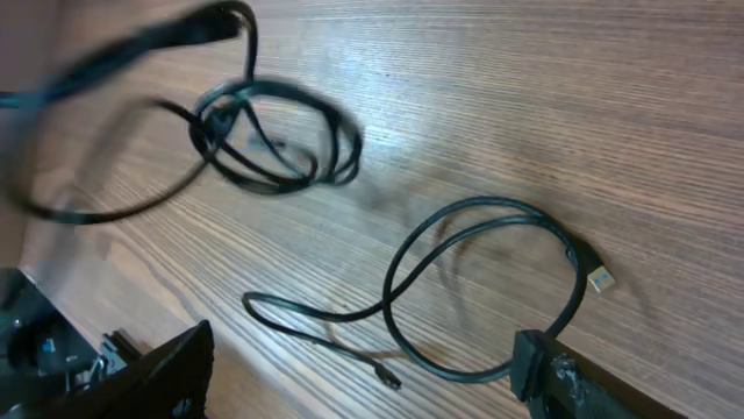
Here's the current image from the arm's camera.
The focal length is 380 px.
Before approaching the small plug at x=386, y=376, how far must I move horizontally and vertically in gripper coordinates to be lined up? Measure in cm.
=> 1.4cm right, 18.7cm down
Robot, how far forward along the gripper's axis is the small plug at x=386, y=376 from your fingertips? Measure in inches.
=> 6.1in
